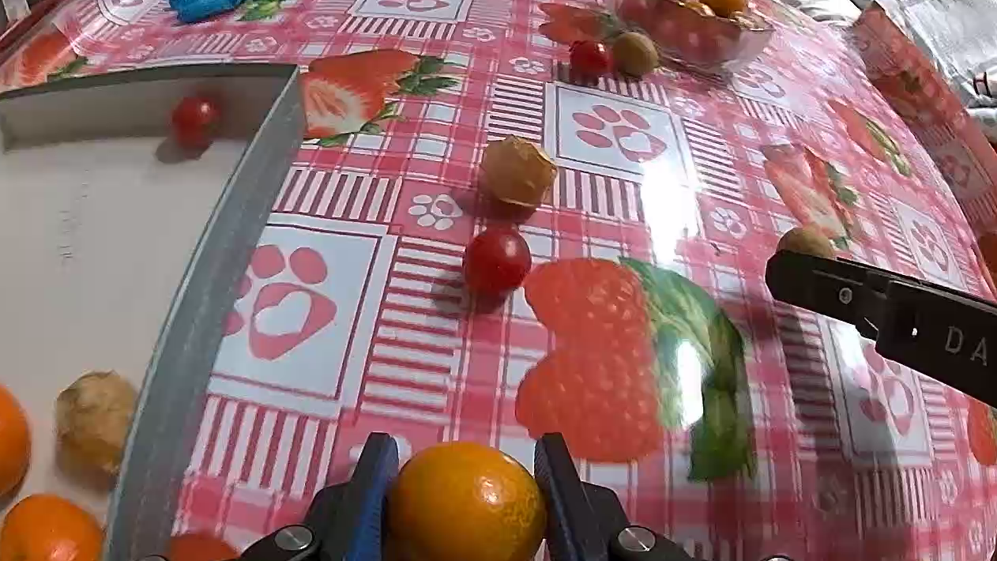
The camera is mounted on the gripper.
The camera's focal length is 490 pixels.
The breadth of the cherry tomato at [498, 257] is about 0.8 in.
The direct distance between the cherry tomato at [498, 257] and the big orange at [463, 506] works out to 3.2 in.
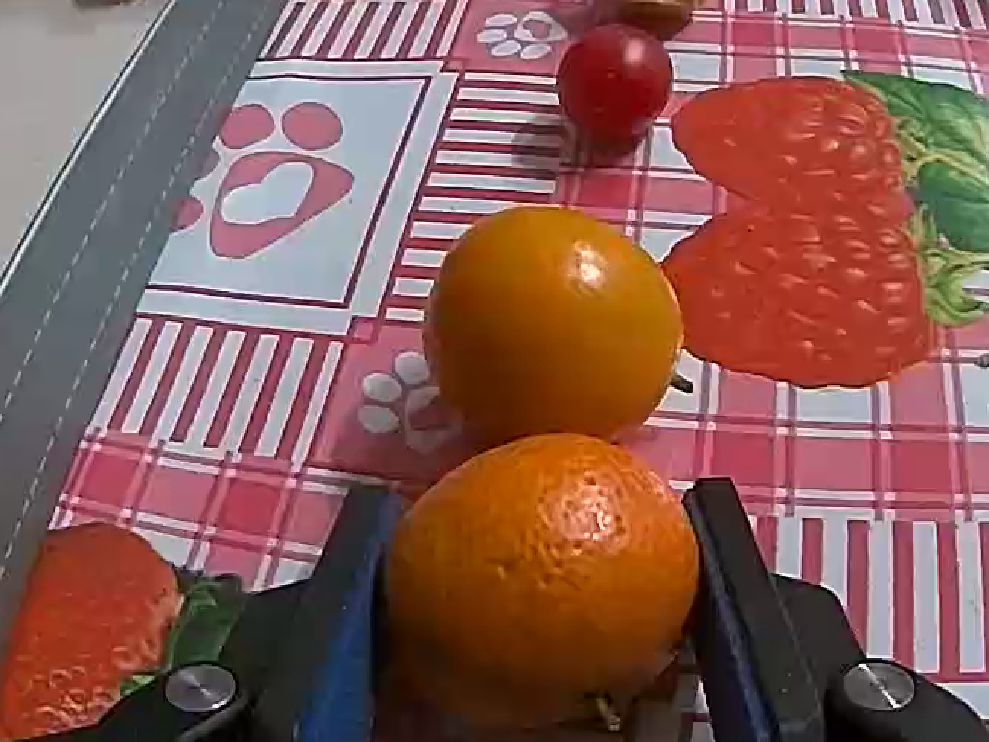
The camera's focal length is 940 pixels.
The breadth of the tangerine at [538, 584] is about 1.3 in.
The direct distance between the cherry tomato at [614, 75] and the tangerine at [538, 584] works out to 4.1 in.
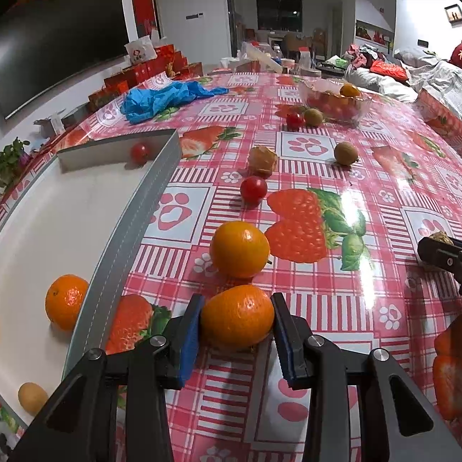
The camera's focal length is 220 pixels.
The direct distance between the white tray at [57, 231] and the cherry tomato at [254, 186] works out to 8.0 in.
